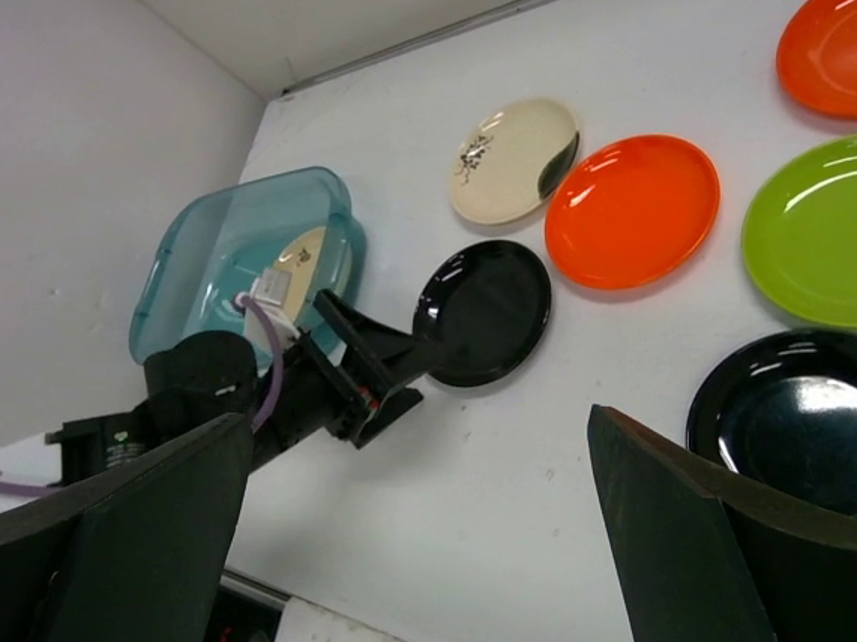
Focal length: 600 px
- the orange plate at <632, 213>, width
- 14.9 centimeters
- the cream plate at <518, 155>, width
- 15.0 centimeters
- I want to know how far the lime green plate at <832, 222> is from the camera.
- 41.8 centimeters
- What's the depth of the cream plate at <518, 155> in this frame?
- 61.8 centimeters
